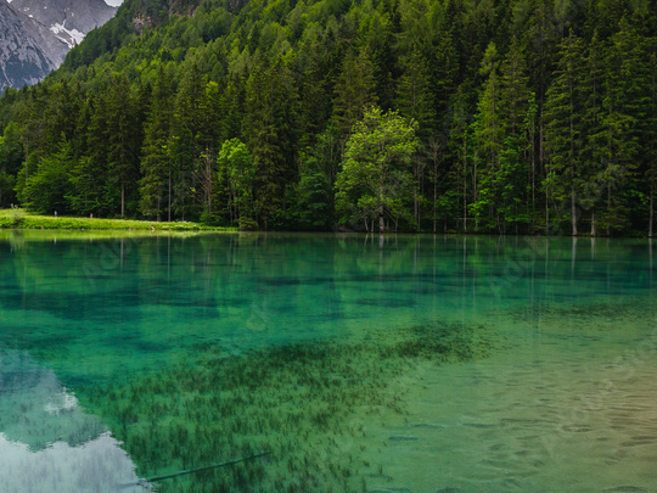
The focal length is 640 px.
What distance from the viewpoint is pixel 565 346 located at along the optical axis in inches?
555

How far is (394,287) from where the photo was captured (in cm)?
2446

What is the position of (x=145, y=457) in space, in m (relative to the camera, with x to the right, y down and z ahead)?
(-2.07, 2.37, 7.21)

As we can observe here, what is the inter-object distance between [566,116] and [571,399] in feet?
212

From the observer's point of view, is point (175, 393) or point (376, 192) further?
point (376, 192)

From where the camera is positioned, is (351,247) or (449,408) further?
(351,247)

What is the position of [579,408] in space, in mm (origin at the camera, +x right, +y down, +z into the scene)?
(3488, 2254, 9570)

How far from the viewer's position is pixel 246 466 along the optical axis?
22.9ft

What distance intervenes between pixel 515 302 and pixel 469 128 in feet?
194

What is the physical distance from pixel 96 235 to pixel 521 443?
6214cm

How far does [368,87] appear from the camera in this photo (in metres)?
79.1

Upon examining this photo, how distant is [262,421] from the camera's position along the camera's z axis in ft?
28.2

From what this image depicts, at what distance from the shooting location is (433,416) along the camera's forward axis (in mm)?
9104

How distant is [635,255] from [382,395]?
38613 mm

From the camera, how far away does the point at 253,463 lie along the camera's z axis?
7104 millimetres

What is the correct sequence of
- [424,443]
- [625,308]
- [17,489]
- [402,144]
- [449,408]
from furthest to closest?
1. [402,144]
2. [625,308]
3. [449,408]
4. [424,443]
5. [17,489]

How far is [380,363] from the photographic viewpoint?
40.3 feet

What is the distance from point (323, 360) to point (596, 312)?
10044mm

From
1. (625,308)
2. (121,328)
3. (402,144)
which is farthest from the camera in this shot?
(402,144)

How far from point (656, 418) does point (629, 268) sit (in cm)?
2663

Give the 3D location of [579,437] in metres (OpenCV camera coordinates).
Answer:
(3.02, 2.31, 8.32)

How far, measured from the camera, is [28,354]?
12.2m

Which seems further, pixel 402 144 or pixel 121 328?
pixel 402 144
